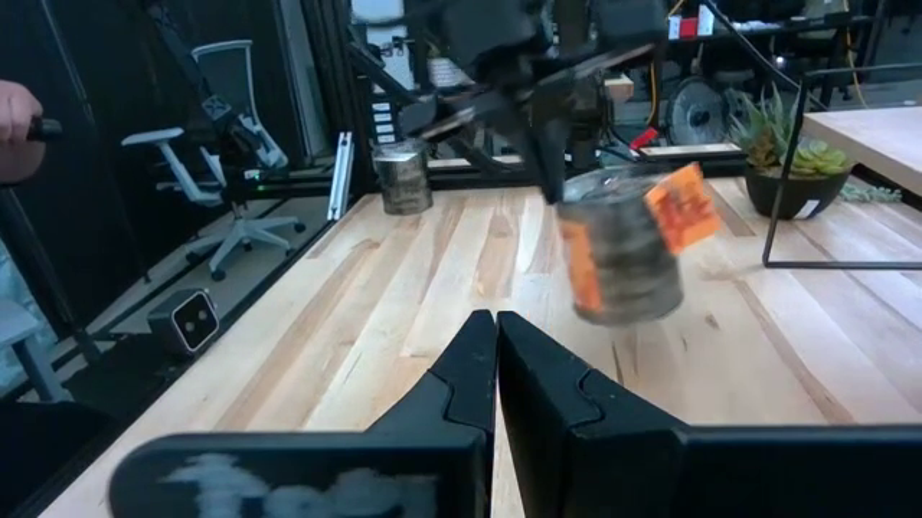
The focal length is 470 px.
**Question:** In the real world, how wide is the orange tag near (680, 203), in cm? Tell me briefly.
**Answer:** Maybe 3.8 centimetres.

